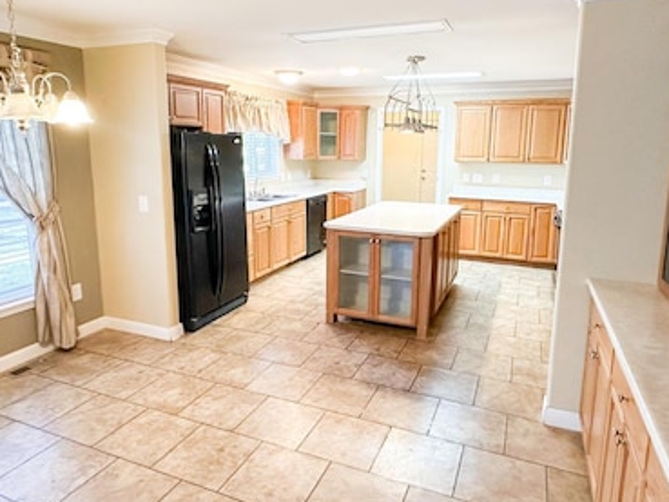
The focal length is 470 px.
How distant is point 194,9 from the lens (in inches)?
113

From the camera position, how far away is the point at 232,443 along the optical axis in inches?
104

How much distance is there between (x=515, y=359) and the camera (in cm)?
359

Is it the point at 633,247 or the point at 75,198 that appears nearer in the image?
the point at 633,247

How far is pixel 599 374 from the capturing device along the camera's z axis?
2237 mm

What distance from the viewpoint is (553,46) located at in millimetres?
3874

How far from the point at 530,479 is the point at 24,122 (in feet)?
9.30

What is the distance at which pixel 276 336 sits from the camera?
4.00 metres

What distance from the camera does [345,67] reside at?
5.04 metres

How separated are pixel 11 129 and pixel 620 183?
147 inches

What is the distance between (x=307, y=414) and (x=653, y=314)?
6.22ft

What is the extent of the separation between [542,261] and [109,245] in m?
5.01

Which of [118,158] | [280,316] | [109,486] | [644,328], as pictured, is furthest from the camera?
[280,316]

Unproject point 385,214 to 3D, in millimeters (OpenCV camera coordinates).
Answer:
(486, -365, 4455)

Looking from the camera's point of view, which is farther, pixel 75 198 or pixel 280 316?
pixel 280 316

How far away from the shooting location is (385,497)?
2250 mm

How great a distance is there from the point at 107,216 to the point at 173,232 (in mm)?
590

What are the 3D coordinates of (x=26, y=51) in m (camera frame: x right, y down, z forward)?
(-2.08, -1.36, 3.09)

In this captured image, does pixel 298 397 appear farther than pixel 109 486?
Yes

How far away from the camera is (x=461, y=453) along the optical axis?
2544 mm

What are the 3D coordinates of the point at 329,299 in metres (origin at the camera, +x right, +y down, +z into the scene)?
(-0.05, 0.41, 4.18)

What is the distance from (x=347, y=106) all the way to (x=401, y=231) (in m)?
3.94

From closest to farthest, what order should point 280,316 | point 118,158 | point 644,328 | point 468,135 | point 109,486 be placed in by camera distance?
point 644,328 → point 109,486 → point 118,158 → point 280,316 → point 468,135
